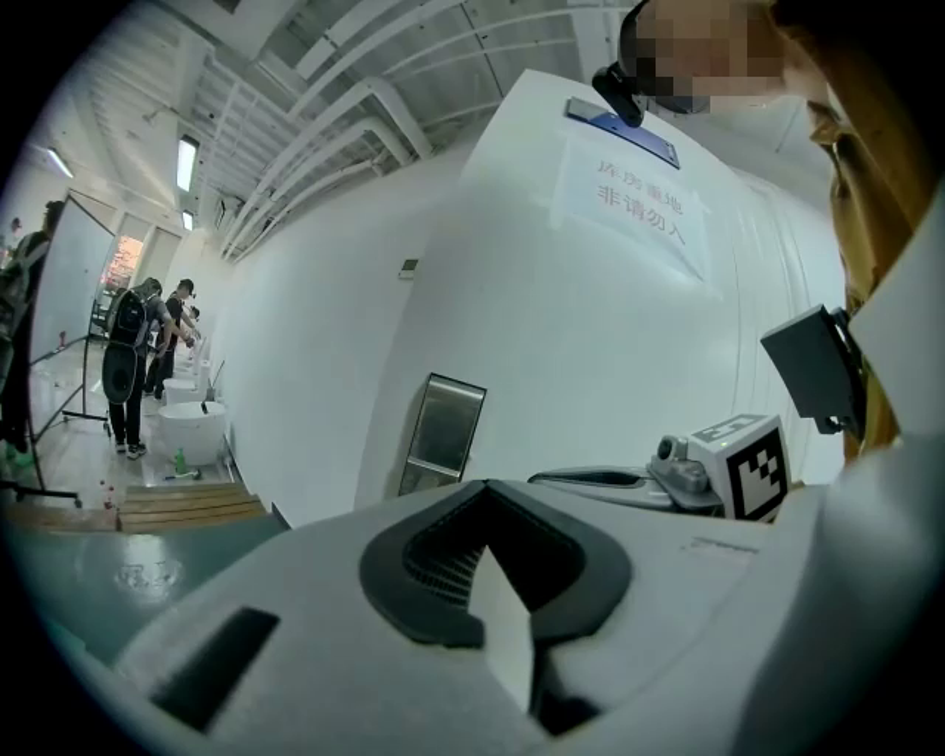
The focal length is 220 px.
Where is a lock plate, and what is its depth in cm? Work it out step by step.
Location: (443, 431)
Endpoints: (412, 432), (470, 448)
Size in the image = sqrt((470 - 412)^2 + (448 - 432)^2) = 60 px
Physical size: about 7.3 cm
Distance = focal length * physical size / size in the image = 220 * 7.3 / 60 = 26.8 cm
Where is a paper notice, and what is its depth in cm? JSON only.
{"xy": [629, 207], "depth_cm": 27.3}
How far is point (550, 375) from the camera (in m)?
0.265
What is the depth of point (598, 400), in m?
0.264
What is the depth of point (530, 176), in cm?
27.6
